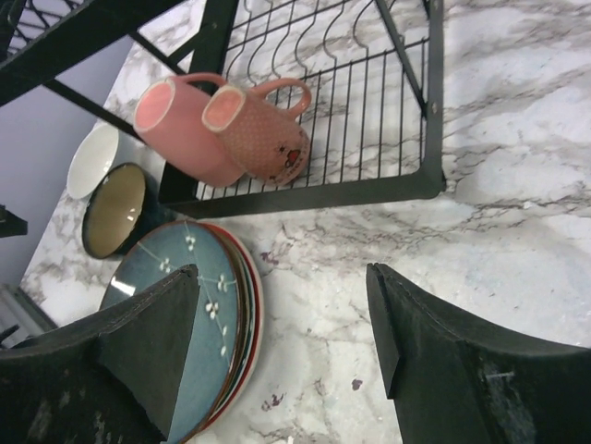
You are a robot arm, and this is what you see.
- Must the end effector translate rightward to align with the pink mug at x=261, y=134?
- No.
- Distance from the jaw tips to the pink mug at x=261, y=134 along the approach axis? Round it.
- About 17 centimeters.
